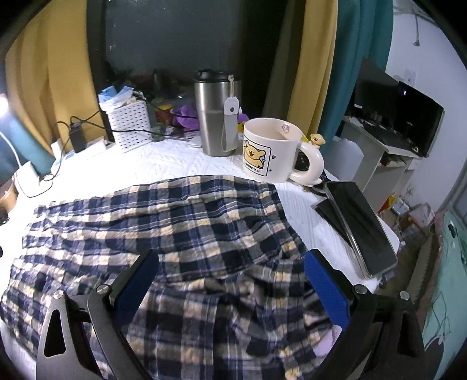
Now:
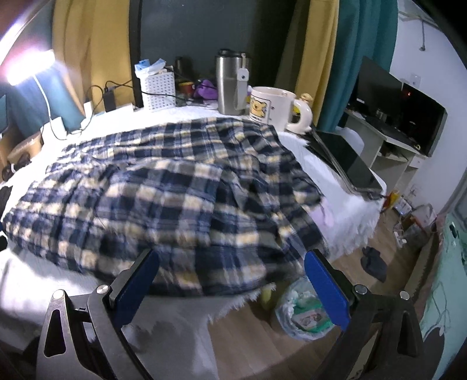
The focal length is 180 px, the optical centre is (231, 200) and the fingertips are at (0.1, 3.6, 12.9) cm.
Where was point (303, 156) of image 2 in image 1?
[313, 228]
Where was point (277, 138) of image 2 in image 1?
[282, 213]
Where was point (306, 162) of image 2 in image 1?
[316, 238]
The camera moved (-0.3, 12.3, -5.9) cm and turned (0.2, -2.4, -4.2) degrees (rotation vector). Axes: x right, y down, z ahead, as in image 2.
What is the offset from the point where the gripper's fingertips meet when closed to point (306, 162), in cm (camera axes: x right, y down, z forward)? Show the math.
Match in image 1: (316, 238)
Lens distortion: too large to triangulate
Estimated depth ≈ 27.3 cm
Right of the camera ≈ 12.2 cm
Down from the camera ≈ -6.3 cm
From the fingertips = (right, down, depth) - fingertips = (12.2, -6.3, 27.3) - (0.1, 3.6, 12.9) = (12.1, -9.9, 14.4) cm
If I closed now, would that point be between the fingertips? no
